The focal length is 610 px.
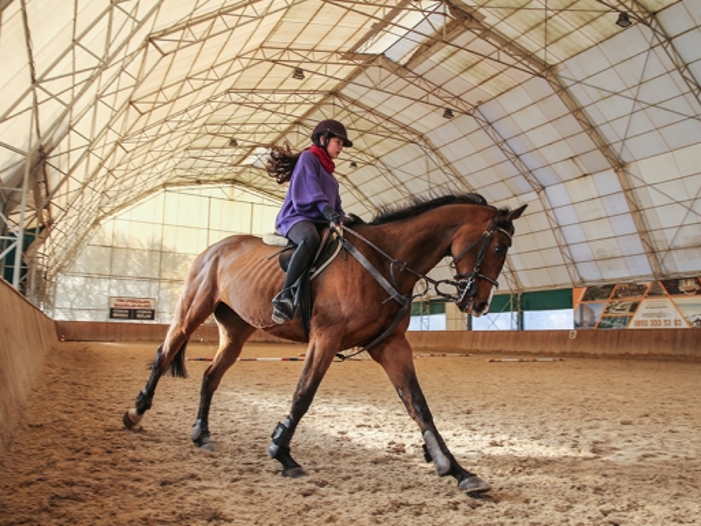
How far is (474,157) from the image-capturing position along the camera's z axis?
28953 millimetres

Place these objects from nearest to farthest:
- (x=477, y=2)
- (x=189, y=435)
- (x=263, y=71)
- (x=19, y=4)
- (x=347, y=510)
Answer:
(x=347, y=510)
(x=189, y=435)
(x=19, y=4)
(x=477, y=2)
(x=263, y=71)

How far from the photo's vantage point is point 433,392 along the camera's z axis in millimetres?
9050

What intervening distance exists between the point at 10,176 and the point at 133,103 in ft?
22.2

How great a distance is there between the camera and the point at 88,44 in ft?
46.8

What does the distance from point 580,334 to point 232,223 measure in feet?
89.9

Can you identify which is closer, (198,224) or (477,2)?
(477,2)

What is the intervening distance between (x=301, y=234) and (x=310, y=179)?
1.41 ft

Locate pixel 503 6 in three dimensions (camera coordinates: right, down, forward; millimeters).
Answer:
(5160, -8657, 20295)

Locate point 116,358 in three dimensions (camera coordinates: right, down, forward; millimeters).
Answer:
(-5795, 2377, 15463)

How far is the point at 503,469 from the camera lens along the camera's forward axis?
402cm

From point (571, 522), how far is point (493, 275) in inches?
68.0

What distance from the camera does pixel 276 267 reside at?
4711mm

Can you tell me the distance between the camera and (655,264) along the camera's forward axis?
24.7 metres

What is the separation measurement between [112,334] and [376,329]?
101 feet

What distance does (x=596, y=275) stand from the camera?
89.9 ft

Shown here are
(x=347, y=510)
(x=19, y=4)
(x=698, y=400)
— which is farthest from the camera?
(x=19, y=4)

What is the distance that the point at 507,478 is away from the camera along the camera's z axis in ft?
12.4

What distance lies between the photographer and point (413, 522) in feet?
9.64

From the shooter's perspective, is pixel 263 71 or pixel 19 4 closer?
pixel 19 4

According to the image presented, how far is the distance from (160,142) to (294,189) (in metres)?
29.9

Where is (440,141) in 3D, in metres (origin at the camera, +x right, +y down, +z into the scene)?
(4.46, -6.00, 29.87)

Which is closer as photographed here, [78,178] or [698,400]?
[698,400]
